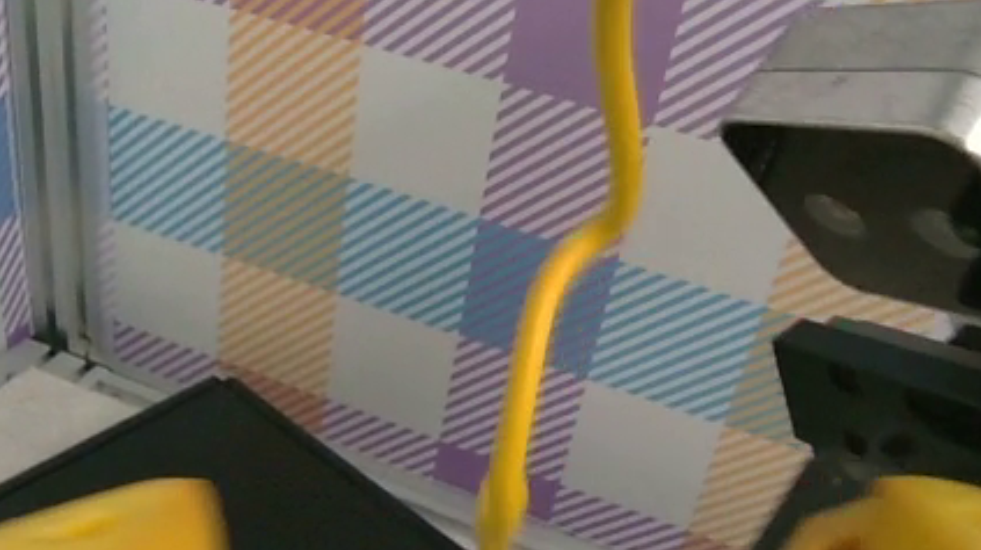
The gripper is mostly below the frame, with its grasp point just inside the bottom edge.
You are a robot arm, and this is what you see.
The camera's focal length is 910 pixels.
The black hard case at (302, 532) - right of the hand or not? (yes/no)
no
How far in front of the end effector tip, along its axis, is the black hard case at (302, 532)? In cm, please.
25.5
